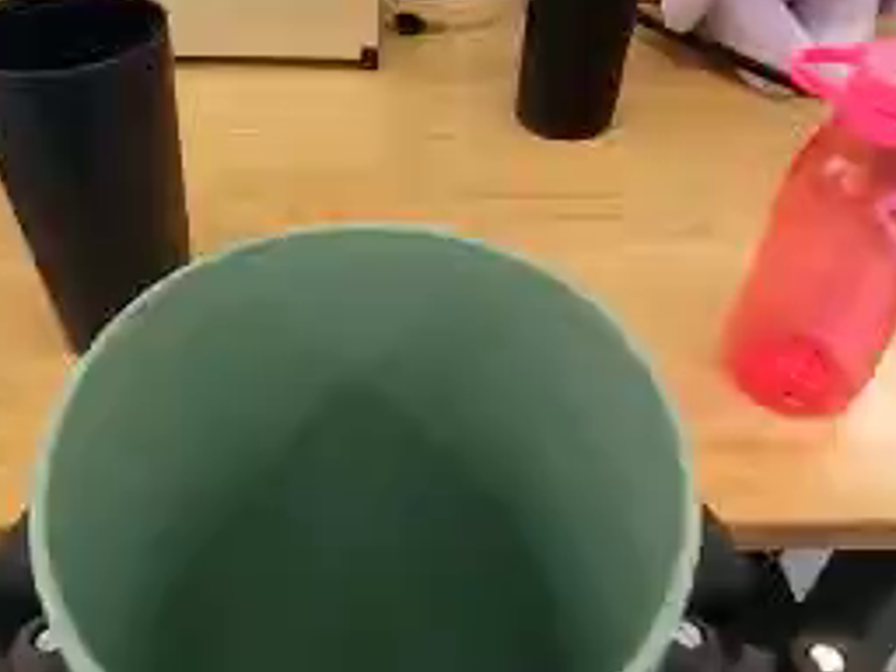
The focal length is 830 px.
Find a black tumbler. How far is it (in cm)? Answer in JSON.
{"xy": [57, 82], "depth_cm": 32.0}
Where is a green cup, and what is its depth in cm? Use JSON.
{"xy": [369, 533], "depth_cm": 15.8}
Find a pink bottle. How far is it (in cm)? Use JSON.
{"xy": [876, 183], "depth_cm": 32.9}
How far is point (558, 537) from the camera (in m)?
0.134
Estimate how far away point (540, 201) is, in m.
0.549
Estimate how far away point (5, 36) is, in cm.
37.2
